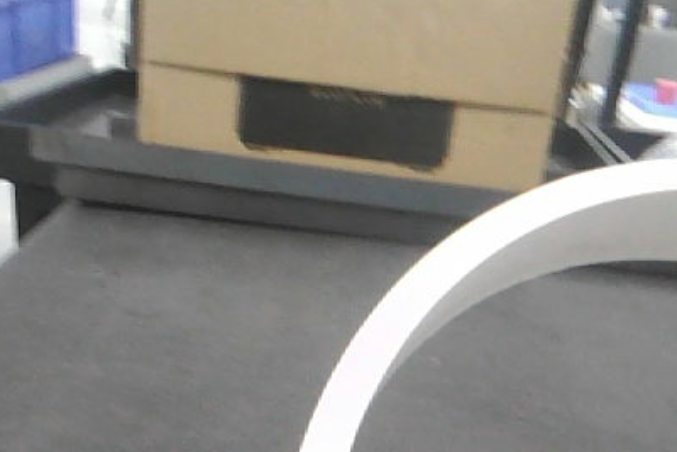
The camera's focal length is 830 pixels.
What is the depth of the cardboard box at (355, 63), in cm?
88.1
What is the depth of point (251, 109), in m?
0.918
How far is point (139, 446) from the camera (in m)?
0.558
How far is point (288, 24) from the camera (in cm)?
88.1
